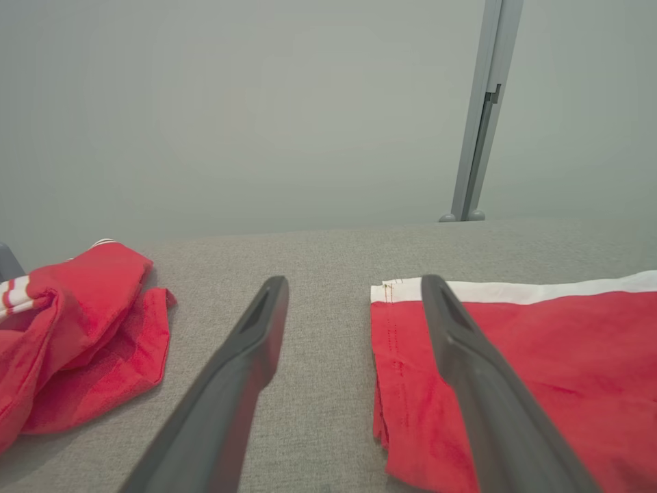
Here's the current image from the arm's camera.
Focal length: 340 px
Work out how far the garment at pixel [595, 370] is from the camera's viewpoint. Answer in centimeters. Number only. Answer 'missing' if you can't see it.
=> 19.1
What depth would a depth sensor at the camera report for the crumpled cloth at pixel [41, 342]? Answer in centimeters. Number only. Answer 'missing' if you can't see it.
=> 18.3
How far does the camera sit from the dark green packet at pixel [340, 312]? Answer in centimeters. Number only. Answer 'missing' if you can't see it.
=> missing
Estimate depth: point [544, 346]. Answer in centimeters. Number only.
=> 21.3
